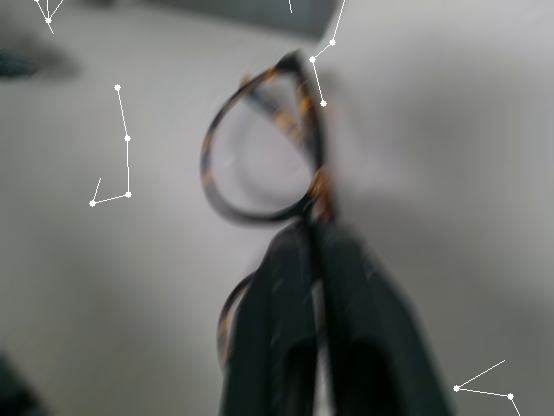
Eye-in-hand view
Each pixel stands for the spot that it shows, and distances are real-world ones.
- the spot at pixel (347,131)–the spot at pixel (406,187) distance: 3.0 cm
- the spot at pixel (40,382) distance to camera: 14.0 cm
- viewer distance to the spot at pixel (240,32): 15.8 cm
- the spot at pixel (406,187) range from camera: 12.1 cm
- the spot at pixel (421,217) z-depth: 11.6 cm
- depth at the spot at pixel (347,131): 13.0 cm
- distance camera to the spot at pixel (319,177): 10.8 cm
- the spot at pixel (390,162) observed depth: 12.4 cm
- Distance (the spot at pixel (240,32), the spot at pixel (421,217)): 11.5 cm
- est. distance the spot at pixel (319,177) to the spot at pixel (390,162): 3.3 cm
